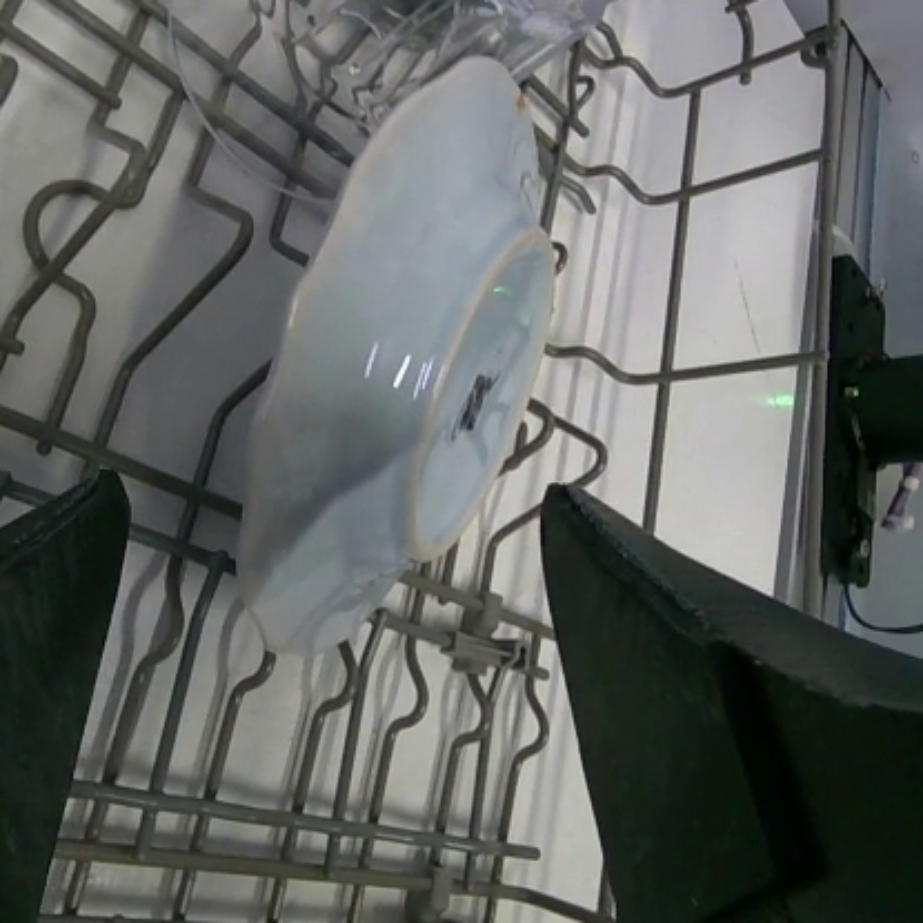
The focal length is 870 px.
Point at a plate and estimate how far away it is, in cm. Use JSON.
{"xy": [421, 310], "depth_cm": 16.6}
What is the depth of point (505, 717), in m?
0.297
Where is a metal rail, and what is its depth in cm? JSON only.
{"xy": [494, 643], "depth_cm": 29.2}
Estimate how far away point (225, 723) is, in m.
0.223
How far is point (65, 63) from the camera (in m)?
0.212
